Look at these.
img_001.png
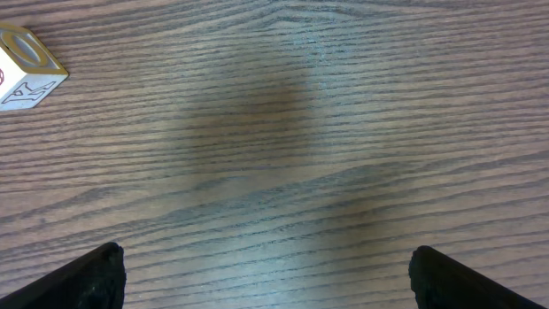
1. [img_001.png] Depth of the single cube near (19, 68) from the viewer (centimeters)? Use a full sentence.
Seen from the camera, the single cube near (19, 68) lies at a depth of 12.7 cm.
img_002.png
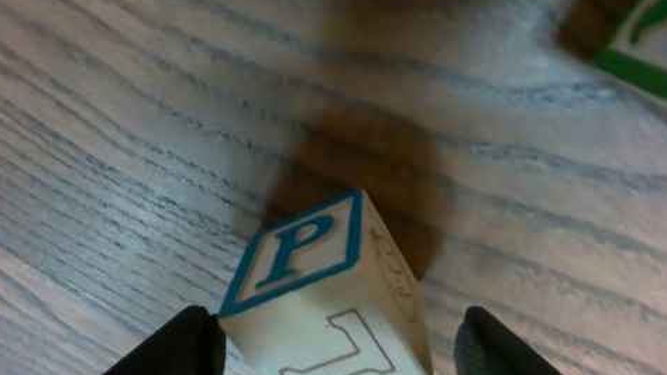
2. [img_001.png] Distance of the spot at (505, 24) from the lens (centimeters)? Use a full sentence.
In camera coordinates, the spot at (505, 24) has a depth of 14.5 cm.
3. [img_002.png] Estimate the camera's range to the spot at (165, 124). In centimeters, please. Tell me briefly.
The spot at (165, 124) sits 9.9 cm from the camera.
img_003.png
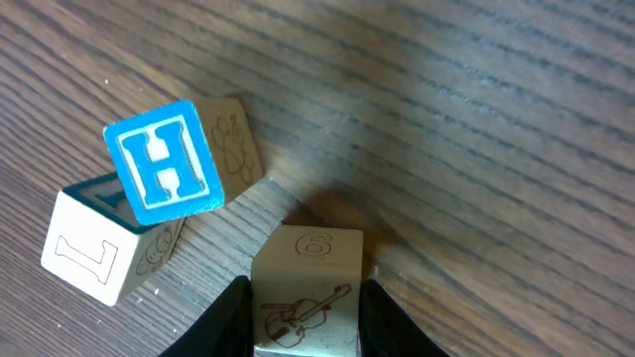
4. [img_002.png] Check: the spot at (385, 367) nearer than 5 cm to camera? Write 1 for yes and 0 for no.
0
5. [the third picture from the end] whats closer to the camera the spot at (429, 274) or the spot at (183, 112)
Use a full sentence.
Out of the spot at (429, 274) and the spot at (183, 112), closest to the camera is the spot at (429, 274).
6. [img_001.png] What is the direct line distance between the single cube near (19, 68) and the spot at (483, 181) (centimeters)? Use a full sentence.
The distance of the single cube near (19, 68) from the spot at (483, 181) is about 24.4 cm.
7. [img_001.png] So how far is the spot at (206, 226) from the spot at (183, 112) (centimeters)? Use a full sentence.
Taking depth into account, the spot at (206, 226) and the spot at (183, 112) are 7.0 cm apart.
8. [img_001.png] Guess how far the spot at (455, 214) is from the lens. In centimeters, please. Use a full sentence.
Measured from the camera, the spot at (455, 214) is 17.0 cm away.
